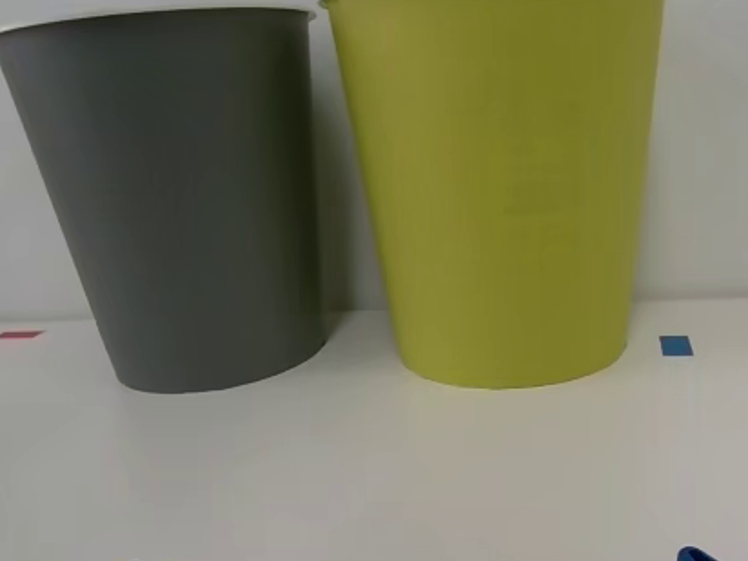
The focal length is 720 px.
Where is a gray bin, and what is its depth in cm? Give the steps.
Location: (184, 189)
Opposite edges: (149, 12), (164, 391)
Span in the image = √((164 - 149)² + (391 - 12)²) = 379 px
Real span ≈ 23.1 cm
Distance = focal length × real span / span in the image = 720 × 23.1 / 379 = 43.9 cm
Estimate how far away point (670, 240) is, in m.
0.56
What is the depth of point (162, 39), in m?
0.38
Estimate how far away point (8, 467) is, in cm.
39.9
